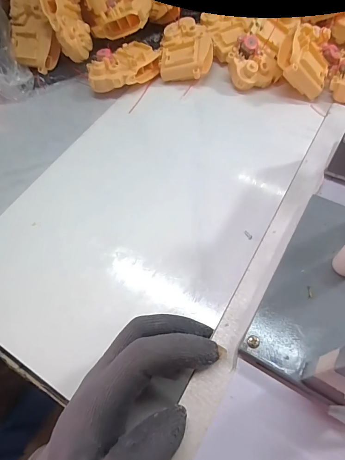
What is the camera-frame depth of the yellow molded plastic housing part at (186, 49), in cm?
42.8
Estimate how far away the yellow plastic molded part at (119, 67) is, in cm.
42.2
